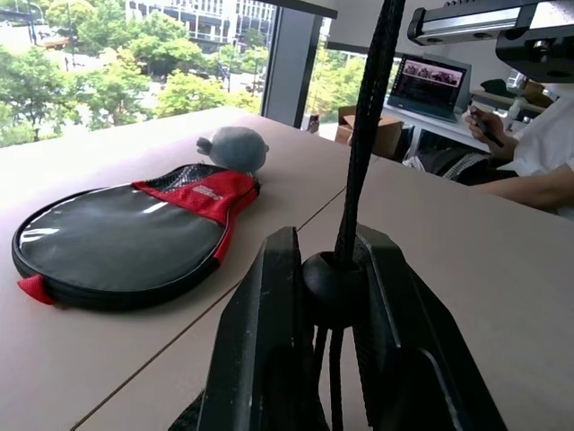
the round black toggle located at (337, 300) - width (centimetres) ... 1.3
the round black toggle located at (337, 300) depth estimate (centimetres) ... 7.4
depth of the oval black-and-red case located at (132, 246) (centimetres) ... 30.4
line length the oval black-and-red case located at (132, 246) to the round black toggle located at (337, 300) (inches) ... 10.6
